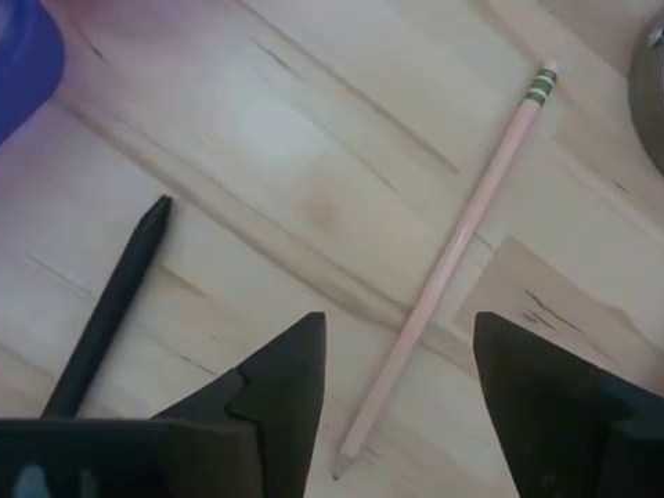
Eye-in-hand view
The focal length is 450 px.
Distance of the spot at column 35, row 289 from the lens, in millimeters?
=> 161mm
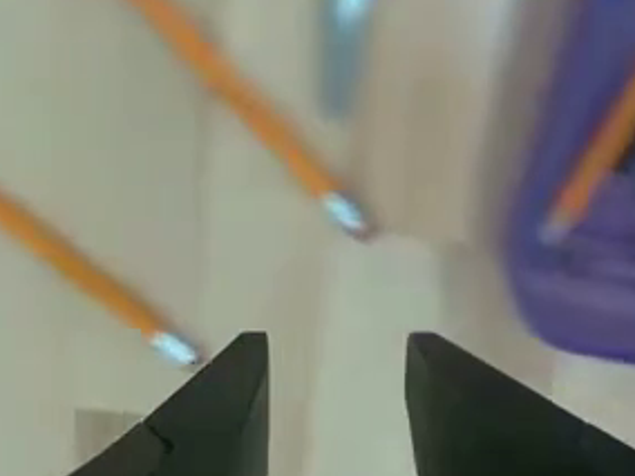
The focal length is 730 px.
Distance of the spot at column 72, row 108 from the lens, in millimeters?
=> 230mm
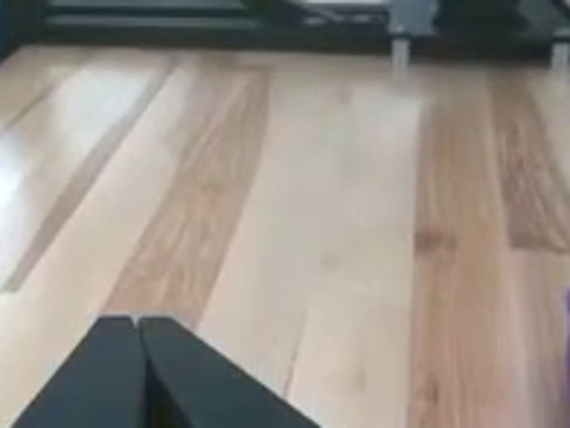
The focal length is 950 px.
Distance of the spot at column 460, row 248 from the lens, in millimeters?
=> 493mm
